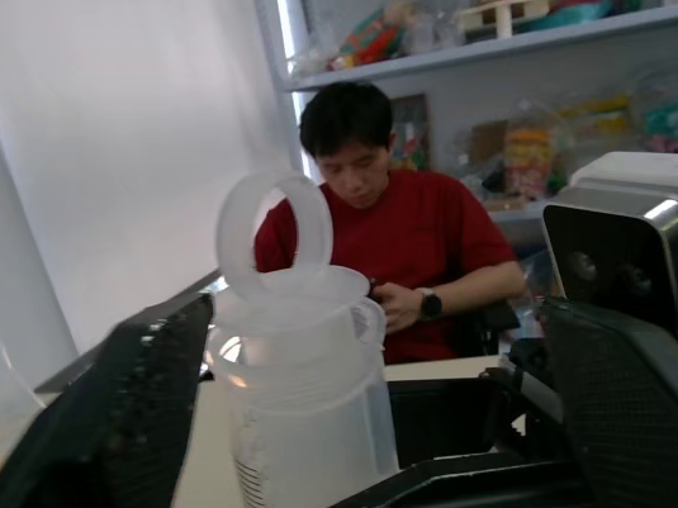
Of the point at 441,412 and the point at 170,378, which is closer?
the point at 170,378

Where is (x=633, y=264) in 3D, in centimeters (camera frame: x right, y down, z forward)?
(7.4, 0.3, 12.5)

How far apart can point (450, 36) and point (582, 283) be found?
1456mm

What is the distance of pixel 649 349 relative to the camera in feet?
0.234

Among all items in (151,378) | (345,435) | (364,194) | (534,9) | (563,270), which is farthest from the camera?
(534,9)

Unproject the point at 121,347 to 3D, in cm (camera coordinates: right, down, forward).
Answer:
(-3.2, 1.4, 7.1)

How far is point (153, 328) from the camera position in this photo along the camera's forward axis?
0.076 metres

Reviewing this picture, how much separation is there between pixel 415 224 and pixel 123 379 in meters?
1.005

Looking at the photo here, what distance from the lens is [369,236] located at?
1.045 m

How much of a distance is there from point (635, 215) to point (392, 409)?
8.7cm

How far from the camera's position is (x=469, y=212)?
1.078 metres

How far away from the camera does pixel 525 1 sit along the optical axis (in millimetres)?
1313

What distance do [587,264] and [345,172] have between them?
88.8 cm

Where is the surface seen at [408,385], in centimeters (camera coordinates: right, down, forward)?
(2.2, 4.3, 16.1)

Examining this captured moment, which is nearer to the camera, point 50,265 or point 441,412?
point 441,412

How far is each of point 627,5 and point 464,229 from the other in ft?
2.582

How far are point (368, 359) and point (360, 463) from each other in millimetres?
27

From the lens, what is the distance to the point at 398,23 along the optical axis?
59.60 inches

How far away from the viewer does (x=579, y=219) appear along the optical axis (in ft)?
0.450

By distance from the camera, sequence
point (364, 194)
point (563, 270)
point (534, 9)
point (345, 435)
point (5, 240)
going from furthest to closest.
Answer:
1. point (534, 9)
2. point (364, 194)
3. point (5, 240)
4. point (563, 270)
5. point (345, 435)

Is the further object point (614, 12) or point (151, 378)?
point (614, 12)

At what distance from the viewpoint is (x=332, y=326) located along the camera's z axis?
0.114 m

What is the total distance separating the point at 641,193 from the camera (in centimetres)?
12.6
